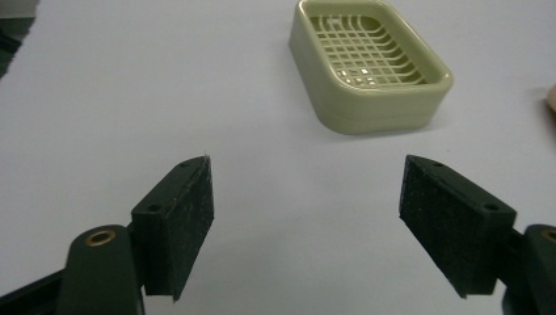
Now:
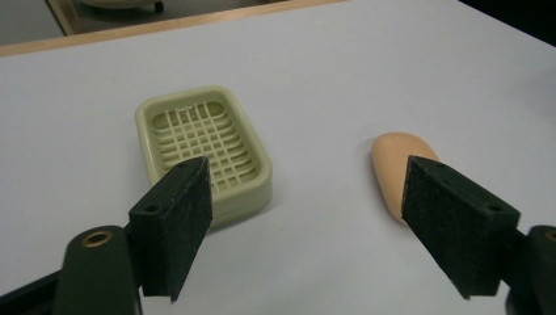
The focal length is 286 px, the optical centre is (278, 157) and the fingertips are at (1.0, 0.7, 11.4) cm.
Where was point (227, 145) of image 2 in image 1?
[387, 57]
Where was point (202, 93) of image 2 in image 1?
[361, 3]
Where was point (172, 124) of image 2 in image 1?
[325, 29]
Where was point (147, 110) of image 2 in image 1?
[307, 7]
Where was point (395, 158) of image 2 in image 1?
out of view
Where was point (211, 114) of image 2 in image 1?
[365, 29]
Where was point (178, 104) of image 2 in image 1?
[335, 10]
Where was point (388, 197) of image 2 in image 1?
out of view
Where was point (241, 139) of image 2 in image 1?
[405, 53]
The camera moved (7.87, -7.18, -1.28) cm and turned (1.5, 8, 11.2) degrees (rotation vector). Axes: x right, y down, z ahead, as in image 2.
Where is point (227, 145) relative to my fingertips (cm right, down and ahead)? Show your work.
Match in image 1: (387, 57)
Lens distortion: small
With the camera's turn undone = (387, 57) rotated by (-1.5, -8, -11.2) degrees = (323, 54)
Parallax in x = 323 - 227 = 96 px
Pixels from centre = 323 - 278 = 45 px
Depth = (focal length · move right - pixels from centre · move ahead) / parallax = (286 · 7.87 - 45 · (-1.28)) / 96 = (2250.82 - (-57.6)) / 96 = 2308.42 / 96 = 24.0 cm
Right of the camera = (x - centre x) · depth / focal length = (227 - 278) · 24.0 / 286 = -4.3 cm
Down from the camera = (y - centre y) · depth / focal length = (145 - 157) · 24.0 / 286 = -1.0 cm
From the fingertips = (right, down, depth) - fingertips = (-4.3, -1.0, 24.0) - (1.0, 0.7, 11.4) = (-5.3, -1.7, 12.6) cm
Between the fingers? no
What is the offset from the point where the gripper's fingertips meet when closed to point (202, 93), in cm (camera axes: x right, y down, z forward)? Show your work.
Match in image 1: (361, 3)
Lens distortion: small
With the camera's turn undone = (361, 3) rotated by (-1.5, -8, -11.2) degrees = (289, 7)
Parallax in x = 289 - 202 = 87 px
Pixels from centre = 289 - 278 = 11 px
Depth = (focal length · move right - pixels from centre · move ahead) / parallax = (286 · 7.87 - 11 · (-1.28)) / 87 = (2250.82 - (-14.08)) / 87 = 2264.9 / 87 = 26.0 cm
Right of the camera = (x - centre x) · depth / focal length = (202 - 278) · 26.0 / 286 = -6.9 cm
Down from the camera = (y - centre y) · depth / focal length = (93 - 157) · 26.0 / 286 = -5.8 cm
From the fingertips = (right, down, depth) - fingertips = (-6.9, -5.8, 26.0) - (1.0, 0.7, 11.4) = (-7.9, -6.5, 14.6) cm
Between the fingers? no
